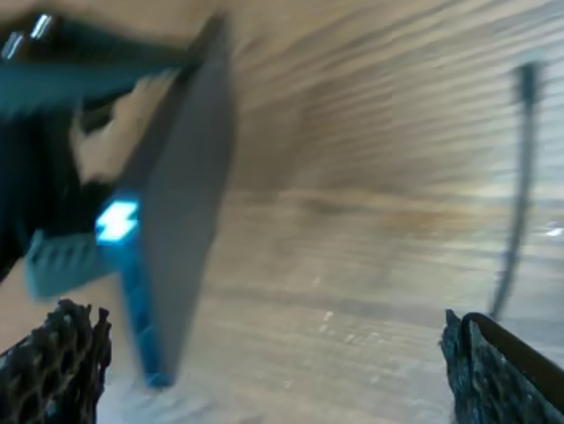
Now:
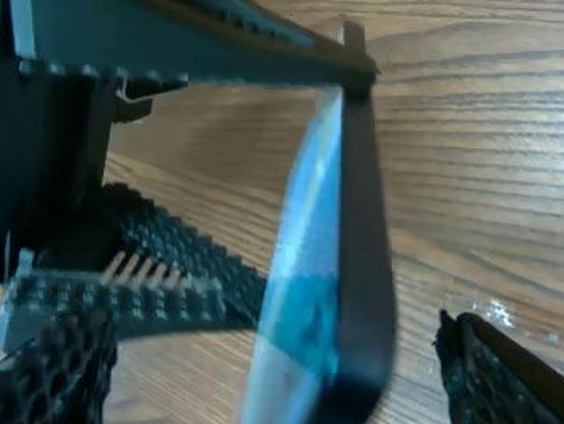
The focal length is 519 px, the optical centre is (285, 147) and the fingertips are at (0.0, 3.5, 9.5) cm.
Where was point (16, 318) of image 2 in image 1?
[34, 270]
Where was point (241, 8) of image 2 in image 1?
[117, 36]
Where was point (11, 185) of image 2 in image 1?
[7, 196]
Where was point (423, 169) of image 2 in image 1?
[354, 135]
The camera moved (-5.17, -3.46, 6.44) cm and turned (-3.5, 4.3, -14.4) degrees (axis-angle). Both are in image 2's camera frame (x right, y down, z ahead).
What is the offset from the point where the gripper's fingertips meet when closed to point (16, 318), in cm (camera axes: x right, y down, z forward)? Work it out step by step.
In image 1: (34, 270)
Lens distortion: small
Corrected for the turn = (34, 270) rotated by (3.5, -4.3, 14.4) degrees = (-33, 169)
Parallax in y = 169 - 318 = -149 px
Pixels from centre = 169 - 147 = 22 px
Depth = (focal length * move down - pixels from centre * move ahead) / parallax = (519 * (-3.46) - 22 * 6.44) / (-149) = (-1795.74 - 141.68) / (-149) = -1937.42 / (-149) = 13.0 cm
Right of the camera = (x - centre x) * depth / focal length = (16 - 285) * 13.0 / 519 = -6.7 cm
Down from the camera = (y - centre y) * depth / focal length = (318 - 147) * 13.0 / 519 = 4.3 cm
Offset = (right, down, depth) - fingertips = (-6.7, 4.3, 13.0) - (0.0, 3.5, 9.5) = (-6.7, 0.8, 3.5) cm
Between the fingers? no
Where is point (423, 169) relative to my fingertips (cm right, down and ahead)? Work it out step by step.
In image 1: (354, 135)
Lens distortion: small
Corrected for the turn = (354, 135) rotated by (3.5, -4.3, 14.4) degrees = (320, 116)
Parallax in x = 320 - 423 = -103 px
Pixels from centre = 320 - 285 = 35 px
Depth = (focal length * move right - pixels from centre * move ahead) / parallax = (519 * (-5.17) - 35 * 6.44) / (-103) = (-2683.23 - 225.4) / (-103) = -2908.63 / (-103) = 28.2 cm
Right of the camera = (x - centre x) * depth / focal length = (423 - 285) * 28.2 / 519 = 7.5 cm
Down from the camera = (y - centre y) * depth / focal length = (169 - 147) * 28.2 / 519 = 1.2 cm
Offset = (right, down, depth) - fingertips = (7.5, 1.2, 28.2) - (0.0, 3.5, 9.5) = (7.5, -2.3, 18.7) cm
Between the fingers? no
